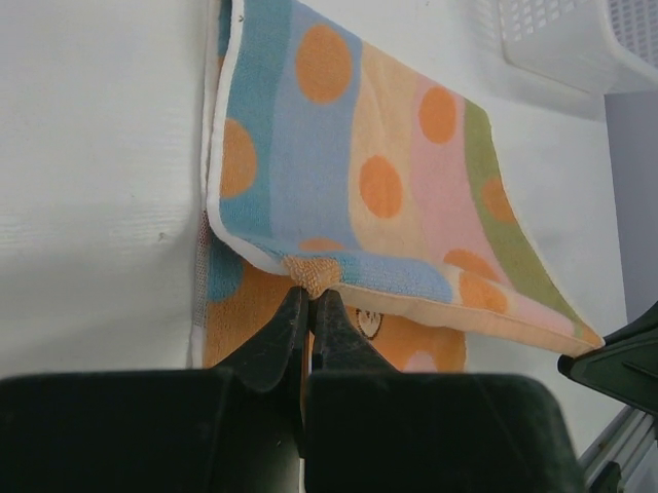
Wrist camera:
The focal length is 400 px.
Find the depth of the point at (453,50).
372 mm

Work out how far the point at (165,234) is from the camera's viewpoint.
199 mm

Compute the depth of the point at (281,330) in camera coordinates.
100 mm

Guess how far the point at (330,15) is from the lens.
277 mm

Taking the point at (152,261) as the reference, how far behind it is the point at (549,364) in depth?
262 mm

Please report the distance between the lens and the point at (9,183).
162 mm

What distance is there between the point at (330,15) and the point at (152,261)?
207 mm

